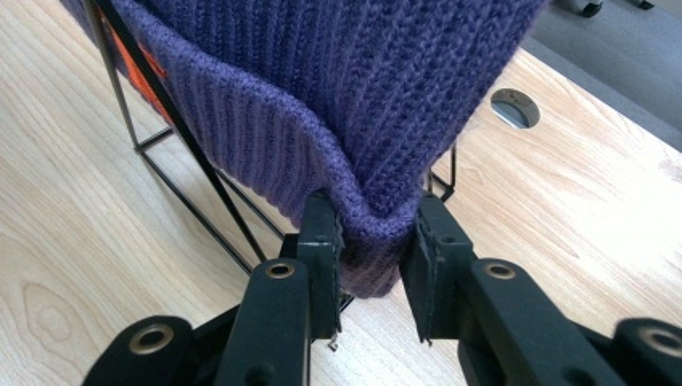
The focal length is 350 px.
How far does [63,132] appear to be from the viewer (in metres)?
0.262

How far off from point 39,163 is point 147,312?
0.459 feet

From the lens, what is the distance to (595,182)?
0.307 metres

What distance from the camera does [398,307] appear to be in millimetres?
235

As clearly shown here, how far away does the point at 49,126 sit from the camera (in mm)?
262

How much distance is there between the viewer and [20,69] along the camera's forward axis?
281 mm

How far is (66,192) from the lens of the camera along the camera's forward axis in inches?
9.52

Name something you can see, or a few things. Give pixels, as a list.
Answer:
- folded cuff [378,234]

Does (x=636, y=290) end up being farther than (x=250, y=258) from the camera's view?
Yes

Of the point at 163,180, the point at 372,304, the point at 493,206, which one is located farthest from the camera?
the point at 493,206

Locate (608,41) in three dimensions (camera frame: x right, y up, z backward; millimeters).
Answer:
(1075, 608, -1390)

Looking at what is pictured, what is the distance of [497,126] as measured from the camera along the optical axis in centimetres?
32.2

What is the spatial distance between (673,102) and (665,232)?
4.625 ft

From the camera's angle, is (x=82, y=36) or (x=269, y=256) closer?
(x=269, y=256)

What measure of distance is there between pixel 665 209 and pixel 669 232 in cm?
2.2

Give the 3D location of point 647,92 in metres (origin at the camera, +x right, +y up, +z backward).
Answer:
(1.132, 0.369, -1.280)

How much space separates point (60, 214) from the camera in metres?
0.234

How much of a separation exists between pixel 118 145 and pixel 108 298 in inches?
4.51
